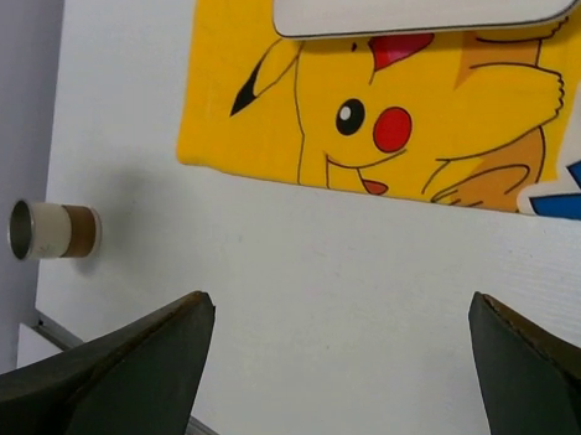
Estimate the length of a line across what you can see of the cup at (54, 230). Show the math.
True span ≈ 6.7 cm
Endpoints: (51, 257), (57, 204)
Span in the image = √((57 - 51)² + (257 - 204)²) = 53 px
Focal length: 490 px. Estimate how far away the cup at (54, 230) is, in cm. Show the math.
Depth = focal length × true span / span in the image = 490 × 6.7 / 53 = 61.9 cm
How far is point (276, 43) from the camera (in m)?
0.45
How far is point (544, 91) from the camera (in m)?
0.31
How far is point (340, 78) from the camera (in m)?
0.40
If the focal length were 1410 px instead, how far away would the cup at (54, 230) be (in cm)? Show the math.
Depth = focal length × true span / span in the image = 1410 × 6.7 / 53 = 178.2 cm
